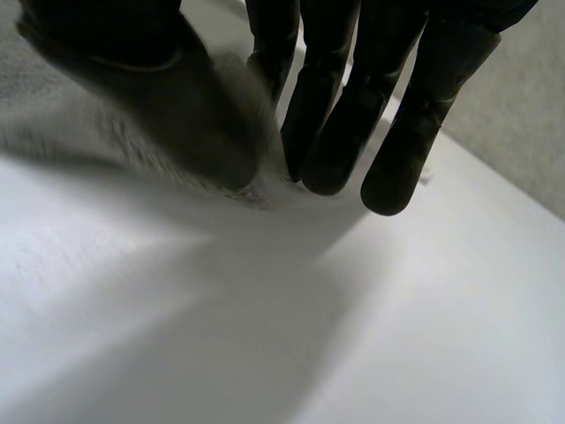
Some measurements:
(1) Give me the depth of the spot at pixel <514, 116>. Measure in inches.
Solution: Approx. 20.4 in
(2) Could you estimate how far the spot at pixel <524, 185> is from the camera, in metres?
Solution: Approx. 0.529 m
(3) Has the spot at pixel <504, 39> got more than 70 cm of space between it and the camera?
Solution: No
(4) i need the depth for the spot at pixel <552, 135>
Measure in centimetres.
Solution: Approx. 49.6 cm
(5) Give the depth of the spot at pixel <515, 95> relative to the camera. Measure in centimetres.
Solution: Approx. 51.1 cm
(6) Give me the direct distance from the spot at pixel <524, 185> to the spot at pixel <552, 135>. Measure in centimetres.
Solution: Approx. 7.9 cm
